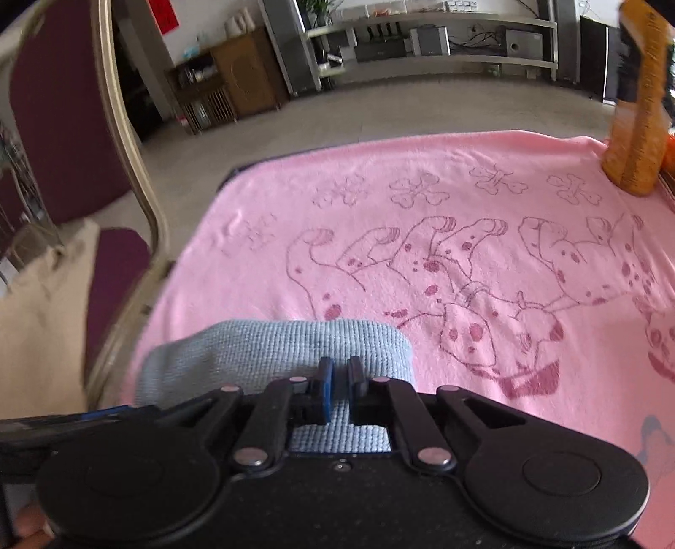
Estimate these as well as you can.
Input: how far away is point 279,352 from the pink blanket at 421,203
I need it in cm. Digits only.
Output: 24.2
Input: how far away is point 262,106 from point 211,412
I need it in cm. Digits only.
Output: 225.6
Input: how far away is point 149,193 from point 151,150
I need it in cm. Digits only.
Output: 271.0
